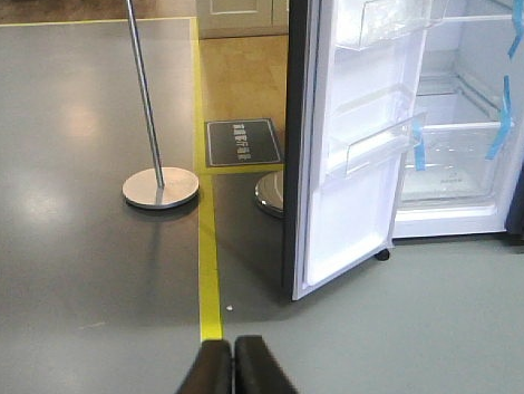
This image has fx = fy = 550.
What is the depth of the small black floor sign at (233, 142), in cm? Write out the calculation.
Physical size ≈ 28.3 cm
Edge pixels: (207, 144), (275, 140)
Apparent size = √((275 - 207)² + (144 - 140)²) = 68 px
Distance = focal length · physical size / apparent size = 550 · 28.3 / 68 = 228.9 cm
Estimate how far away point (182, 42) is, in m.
3.550
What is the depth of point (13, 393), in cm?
125.0
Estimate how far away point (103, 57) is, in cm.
334.5
